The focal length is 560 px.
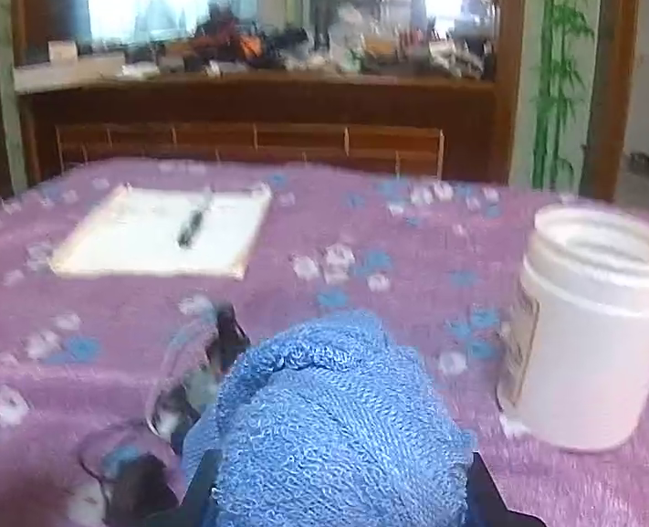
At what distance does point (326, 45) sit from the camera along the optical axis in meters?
1.251

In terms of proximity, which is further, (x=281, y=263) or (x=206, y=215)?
(x=206, y=215)

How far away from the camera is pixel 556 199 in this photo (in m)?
0.610

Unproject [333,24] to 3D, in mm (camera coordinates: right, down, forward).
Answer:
(19, -569, 1245)

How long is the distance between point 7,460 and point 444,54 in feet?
3.748

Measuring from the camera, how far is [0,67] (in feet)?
4.828

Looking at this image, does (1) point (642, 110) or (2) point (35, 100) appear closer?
(2) point (35, 100)

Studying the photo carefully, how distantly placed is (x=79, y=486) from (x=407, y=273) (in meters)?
0.302

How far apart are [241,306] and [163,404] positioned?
0.138 meters

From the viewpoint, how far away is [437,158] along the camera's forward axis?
3.902 feet

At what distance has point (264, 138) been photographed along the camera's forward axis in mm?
1220

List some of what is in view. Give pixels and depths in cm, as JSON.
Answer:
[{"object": "blue towel", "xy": [337, 472], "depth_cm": 9.6}, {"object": "white plastic jar", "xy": [589, 329], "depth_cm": 23.4}]

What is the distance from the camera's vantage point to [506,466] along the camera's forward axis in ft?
0.785

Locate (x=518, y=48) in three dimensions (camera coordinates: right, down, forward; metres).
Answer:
(0.407, -0.466, 1.086)

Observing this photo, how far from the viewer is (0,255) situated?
484mm

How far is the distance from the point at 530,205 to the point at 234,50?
89.8 cm

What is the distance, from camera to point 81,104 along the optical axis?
1306 millimetres

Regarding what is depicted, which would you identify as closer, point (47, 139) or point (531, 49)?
point (531, 49)
